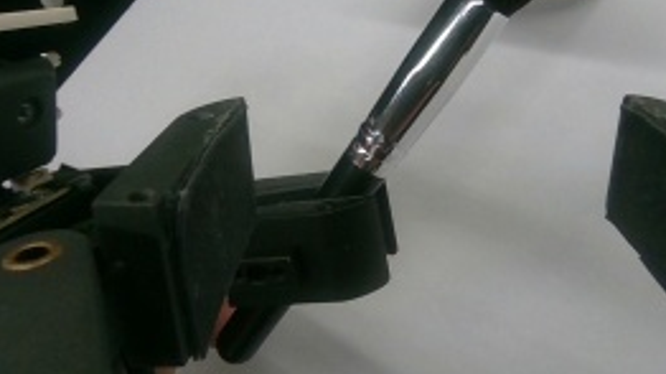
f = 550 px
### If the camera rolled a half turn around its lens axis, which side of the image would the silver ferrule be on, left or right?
left

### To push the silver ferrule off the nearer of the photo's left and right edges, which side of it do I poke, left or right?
left

